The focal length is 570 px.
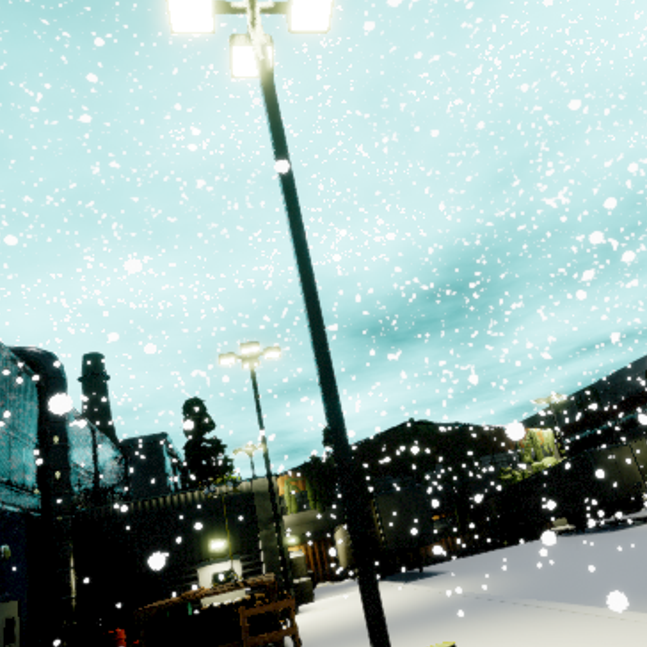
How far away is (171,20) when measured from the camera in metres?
8.76

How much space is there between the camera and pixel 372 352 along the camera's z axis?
12702 millimetres

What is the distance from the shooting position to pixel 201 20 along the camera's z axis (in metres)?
8.84

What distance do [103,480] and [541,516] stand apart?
2600 cm

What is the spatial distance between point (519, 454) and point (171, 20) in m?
42.8

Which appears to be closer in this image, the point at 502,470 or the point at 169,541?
the point at 169,541

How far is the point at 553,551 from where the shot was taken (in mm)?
24281

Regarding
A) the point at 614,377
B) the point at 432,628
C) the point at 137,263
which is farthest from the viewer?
the point at 614,377

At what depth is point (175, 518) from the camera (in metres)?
20.7

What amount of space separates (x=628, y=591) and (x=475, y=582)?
8.71 metres

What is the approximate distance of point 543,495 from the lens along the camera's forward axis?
112ft

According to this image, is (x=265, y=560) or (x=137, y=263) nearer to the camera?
(x=137, y=263)

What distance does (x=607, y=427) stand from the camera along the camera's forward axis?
47188 millimetres

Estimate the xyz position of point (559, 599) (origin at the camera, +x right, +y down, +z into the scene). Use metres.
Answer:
(5.53, 6.50, 12.67)

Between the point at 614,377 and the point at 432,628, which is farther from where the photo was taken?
the point at 614,377

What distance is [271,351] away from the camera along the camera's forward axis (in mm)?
22769

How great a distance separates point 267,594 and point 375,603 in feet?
33.6

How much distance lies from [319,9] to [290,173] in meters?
3.11

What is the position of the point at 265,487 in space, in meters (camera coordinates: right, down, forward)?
(-2.12, 6.27, 21.29)

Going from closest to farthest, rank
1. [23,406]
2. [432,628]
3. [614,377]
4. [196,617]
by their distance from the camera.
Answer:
[432,628], [196,617], [23,406], [614,377]

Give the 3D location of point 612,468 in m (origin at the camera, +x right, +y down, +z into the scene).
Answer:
(15.39, 7.77, 28.99)

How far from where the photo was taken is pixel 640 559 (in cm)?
1619

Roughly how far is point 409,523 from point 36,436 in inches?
651
